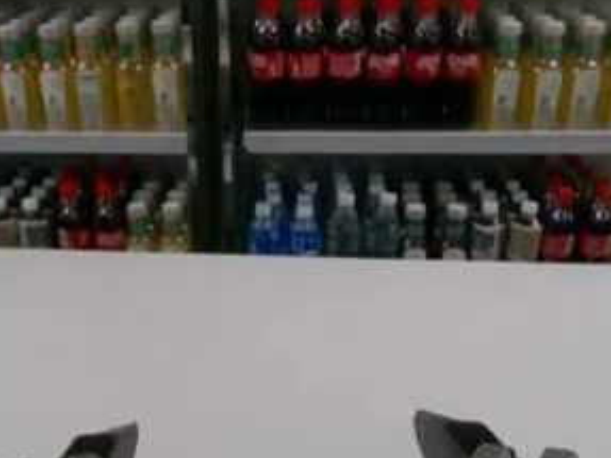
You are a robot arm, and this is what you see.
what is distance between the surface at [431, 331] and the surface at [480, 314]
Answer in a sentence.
They're about 52mm apart.
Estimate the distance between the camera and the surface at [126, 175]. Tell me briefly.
1498mm or so.
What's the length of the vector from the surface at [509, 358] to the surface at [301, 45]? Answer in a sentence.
They're about 918mm apart.
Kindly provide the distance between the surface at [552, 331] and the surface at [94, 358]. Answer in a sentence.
I'd say 347mm.
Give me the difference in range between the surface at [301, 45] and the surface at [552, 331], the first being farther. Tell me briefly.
About 762mm further away.
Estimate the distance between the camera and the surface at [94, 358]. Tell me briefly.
496mm from the camera.
